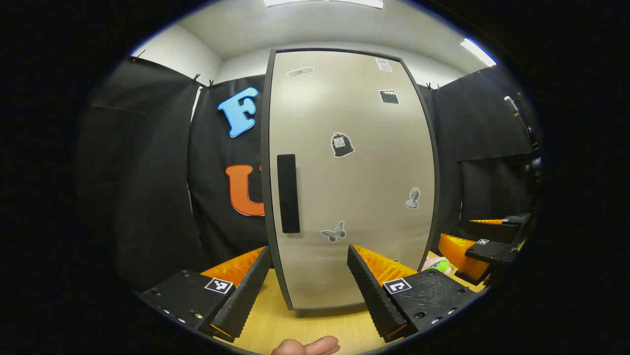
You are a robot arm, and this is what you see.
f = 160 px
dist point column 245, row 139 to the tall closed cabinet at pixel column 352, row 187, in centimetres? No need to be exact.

70cm

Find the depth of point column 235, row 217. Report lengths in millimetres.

723mm

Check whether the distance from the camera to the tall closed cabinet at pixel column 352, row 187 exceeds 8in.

Yes

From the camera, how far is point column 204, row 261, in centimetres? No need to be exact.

60cm

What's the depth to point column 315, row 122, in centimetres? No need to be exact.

27cm

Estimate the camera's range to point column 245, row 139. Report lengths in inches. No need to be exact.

30in

